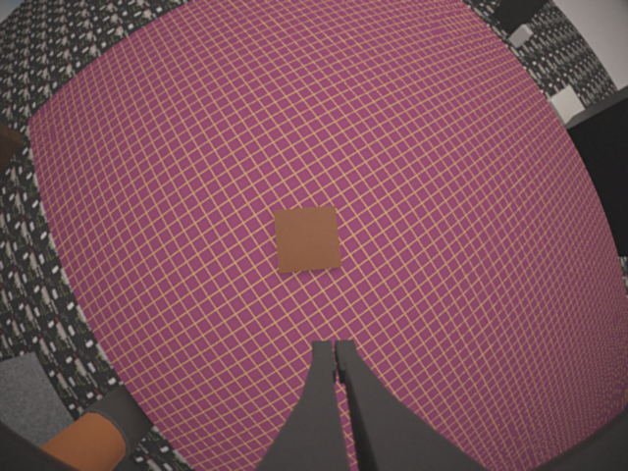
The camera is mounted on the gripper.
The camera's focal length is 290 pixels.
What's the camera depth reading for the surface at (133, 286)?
29.4 cm.
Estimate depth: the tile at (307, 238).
31.3 cm.
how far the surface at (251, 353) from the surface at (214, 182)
20.2 cm.
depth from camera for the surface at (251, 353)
29.8 cm.
